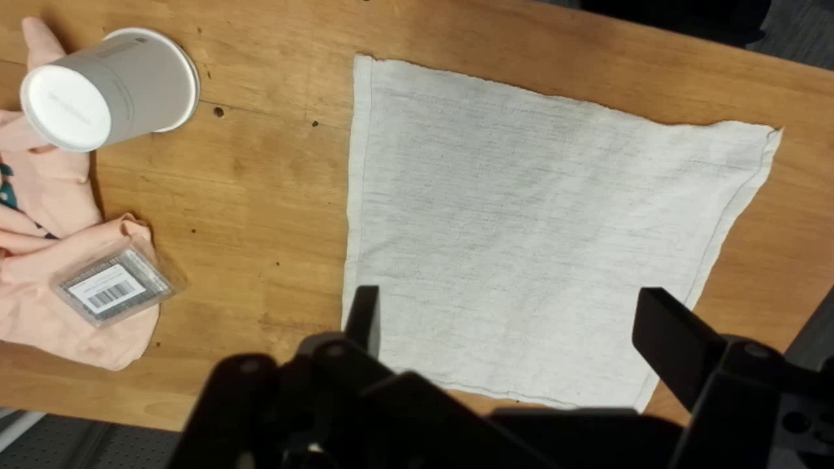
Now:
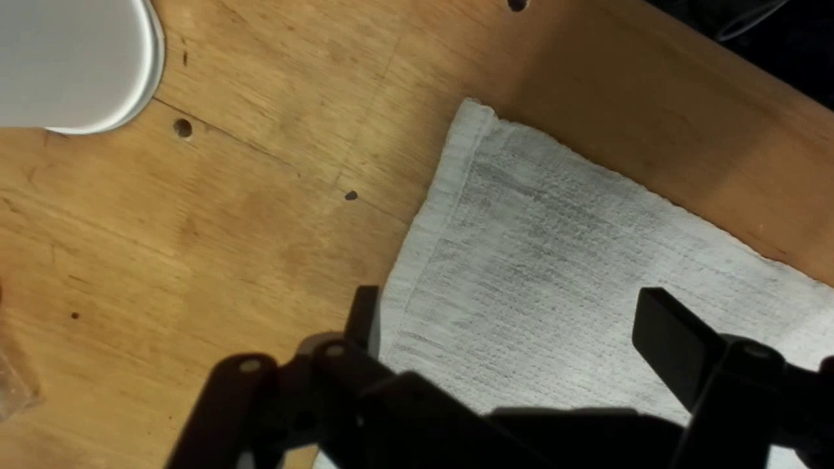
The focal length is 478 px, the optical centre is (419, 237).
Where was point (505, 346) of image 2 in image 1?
[424, 185]
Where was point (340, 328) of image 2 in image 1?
[333, 199]
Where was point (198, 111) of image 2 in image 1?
[223, 101]
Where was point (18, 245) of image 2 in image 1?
[154, 199]
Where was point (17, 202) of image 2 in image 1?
[147, 175]
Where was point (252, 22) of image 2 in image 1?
[236, 46]
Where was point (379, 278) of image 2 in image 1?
[344, 164]
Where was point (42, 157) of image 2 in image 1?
[152, 147]
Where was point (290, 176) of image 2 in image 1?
[280, 122]
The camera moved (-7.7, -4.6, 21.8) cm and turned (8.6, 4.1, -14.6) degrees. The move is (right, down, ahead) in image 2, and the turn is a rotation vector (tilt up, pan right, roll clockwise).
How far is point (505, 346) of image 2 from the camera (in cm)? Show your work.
In image 1: (424, 185)
Lens distortion: small
Corrected for the turn = (424, 185) rotated by (-8.6, -4.1, 14.6) degrees = (394, 255)
Shift in x = 394 - 505 = -111 px
Pixels from centre = 394 - 419 = -25 px
Depth = (focal length × move right - pixels from centre × move ahead) / shift = (478 × (-7.7) - (-25) × 21.8) / (-111) = (-3680.6 - (-545)) / (-111) = -3135.6 / (-111) = 28.2 cm
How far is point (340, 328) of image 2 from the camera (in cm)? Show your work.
In image 1: (333, 199)
Lens distortion: small
Corrected for the turn = (333, 199) rotated by (-8.6, -4.1, 14.6) degrees = (301, 245)
Shift in y = 245 - 328 = -83 px
Pixels from centre = 245 - 237 = 8 px
Depth = (focal length × move down - pixels from centre × move ahead) / shift = (478 × (-4.6) - 8 × 21.8) / (-83) = (-2198.8 - 174.4) / (-83) = -2373.2 / (-83) = 28.6 cm
